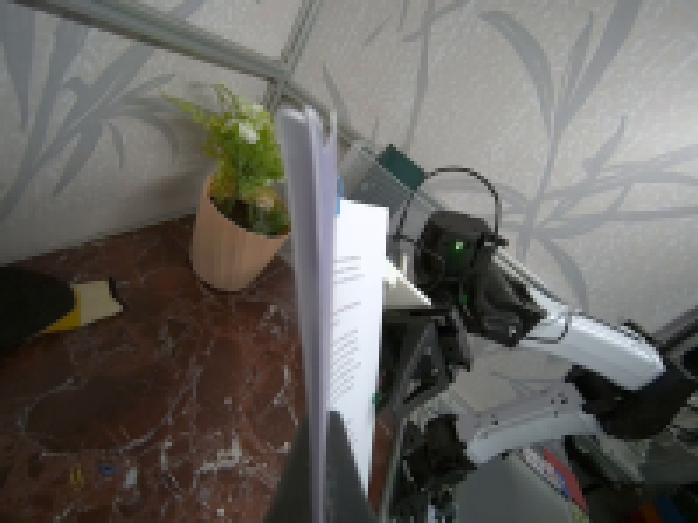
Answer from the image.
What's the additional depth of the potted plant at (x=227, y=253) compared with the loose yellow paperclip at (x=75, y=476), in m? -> 0.239m
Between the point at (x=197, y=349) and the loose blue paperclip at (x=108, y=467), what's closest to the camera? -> the loose blue paperclip at (x=108, y=467)
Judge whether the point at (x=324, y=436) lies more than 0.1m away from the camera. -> no
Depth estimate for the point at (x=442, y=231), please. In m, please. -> 0.325m
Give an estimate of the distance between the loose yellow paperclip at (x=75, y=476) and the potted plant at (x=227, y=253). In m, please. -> 0.359m
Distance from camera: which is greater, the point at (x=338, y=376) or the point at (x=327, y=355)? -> the point at (x=338, y=376)
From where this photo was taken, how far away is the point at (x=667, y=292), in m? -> 0.668m
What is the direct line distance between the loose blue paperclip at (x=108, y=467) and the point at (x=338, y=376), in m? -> 0.404m
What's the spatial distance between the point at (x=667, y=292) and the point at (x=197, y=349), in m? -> 0.941m
